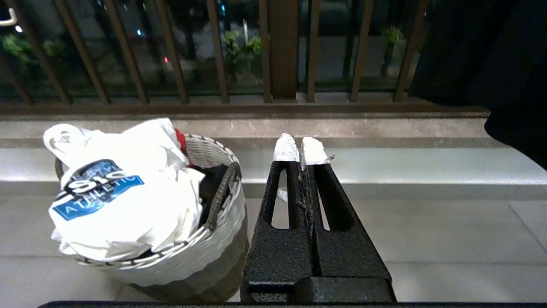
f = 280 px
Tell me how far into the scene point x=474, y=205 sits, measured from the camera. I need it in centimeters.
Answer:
92.9cm.
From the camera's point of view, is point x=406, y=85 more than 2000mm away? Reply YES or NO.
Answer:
NO.
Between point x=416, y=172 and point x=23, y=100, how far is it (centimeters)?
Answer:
128.7cm.
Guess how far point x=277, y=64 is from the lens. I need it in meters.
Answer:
0.784m.
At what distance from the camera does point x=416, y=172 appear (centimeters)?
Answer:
90.3cm.
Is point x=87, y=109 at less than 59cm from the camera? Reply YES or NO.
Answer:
NO.
